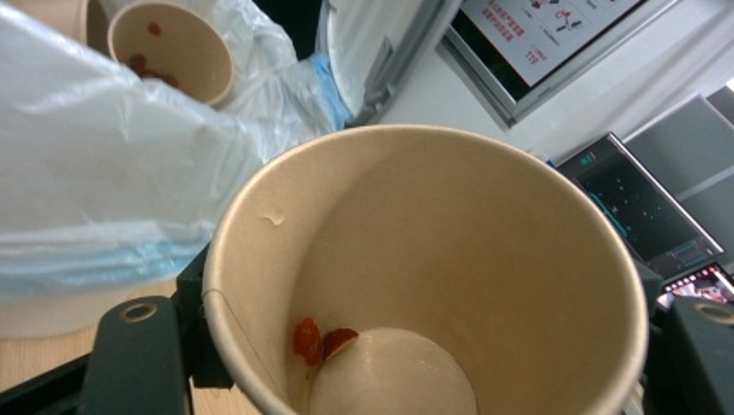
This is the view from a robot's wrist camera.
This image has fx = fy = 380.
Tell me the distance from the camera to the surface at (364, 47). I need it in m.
0.220m

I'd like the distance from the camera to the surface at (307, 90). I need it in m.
0.216m

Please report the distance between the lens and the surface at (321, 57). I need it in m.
0.250m

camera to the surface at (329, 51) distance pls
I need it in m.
0.259m

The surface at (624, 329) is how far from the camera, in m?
0.064m

